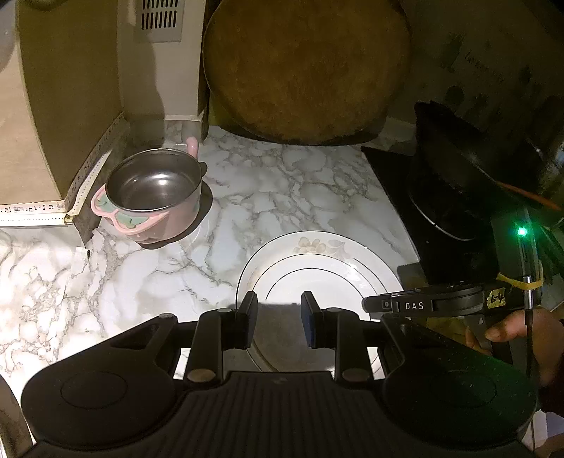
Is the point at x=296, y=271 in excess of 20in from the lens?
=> Nope.
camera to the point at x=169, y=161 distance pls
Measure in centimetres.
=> 33.9cm.
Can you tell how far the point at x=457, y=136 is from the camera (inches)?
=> 18.7in.
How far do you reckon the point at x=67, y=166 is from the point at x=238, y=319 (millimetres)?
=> 306mm.
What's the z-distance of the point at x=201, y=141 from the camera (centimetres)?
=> 47.4cm.
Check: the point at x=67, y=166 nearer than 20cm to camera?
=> Nope.
